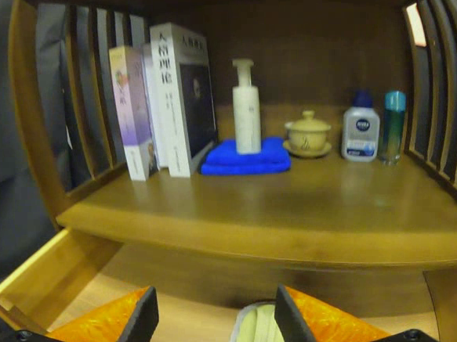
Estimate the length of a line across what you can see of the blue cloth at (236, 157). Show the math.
Real size ≈ 12.7 cm
Edges: (205, 159), (288, 154)
Size in pixels = sqrt((288 - 205)^2 + (159 - 154)^2) = 83 px
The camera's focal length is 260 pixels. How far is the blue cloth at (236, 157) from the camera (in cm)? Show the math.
Distance = focal length * real size / size in pixels = 260 * 12.7 / 83 = 39.8 cm
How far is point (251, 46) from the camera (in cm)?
43.1
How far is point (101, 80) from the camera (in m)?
0.352
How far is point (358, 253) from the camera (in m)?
0.198
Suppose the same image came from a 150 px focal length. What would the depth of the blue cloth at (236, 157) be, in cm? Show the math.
Distance = focal length * real size / size in pixels = 150 * 12.7 / 83 = 23.0 cm
